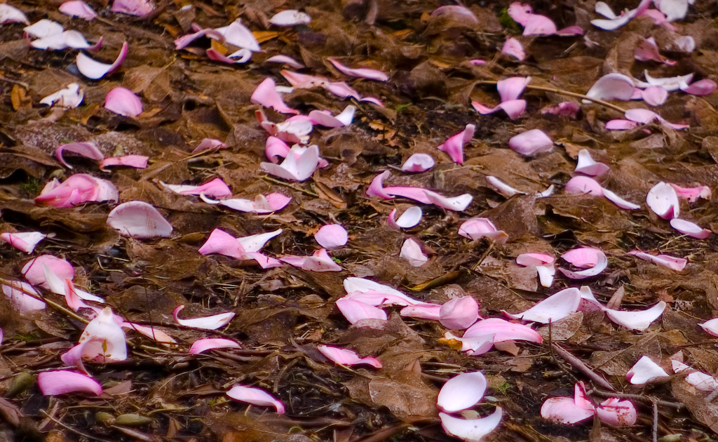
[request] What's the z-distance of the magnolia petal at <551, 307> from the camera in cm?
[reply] Around 102 cm.
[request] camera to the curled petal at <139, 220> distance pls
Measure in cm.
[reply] Around 108 cm.
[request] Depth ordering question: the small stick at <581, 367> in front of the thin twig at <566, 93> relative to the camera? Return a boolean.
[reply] True
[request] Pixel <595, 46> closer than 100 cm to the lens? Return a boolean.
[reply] False
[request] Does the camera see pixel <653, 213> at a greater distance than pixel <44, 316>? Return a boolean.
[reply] True
